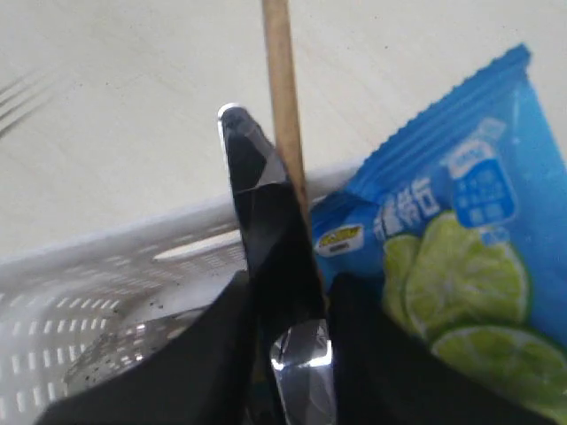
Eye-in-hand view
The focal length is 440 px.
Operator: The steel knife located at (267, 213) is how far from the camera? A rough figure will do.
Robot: 11 centimeters
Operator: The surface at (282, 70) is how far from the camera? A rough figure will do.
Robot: 21 centimeters
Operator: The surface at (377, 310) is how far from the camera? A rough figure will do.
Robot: 9 centimeters
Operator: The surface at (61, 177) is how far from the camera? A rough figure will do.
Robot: 20 centimeters
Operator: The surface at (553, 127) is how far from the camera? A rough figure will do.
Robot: 21 centimeters
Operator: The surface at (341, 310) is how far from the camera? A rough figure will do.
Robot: 10 centimeters
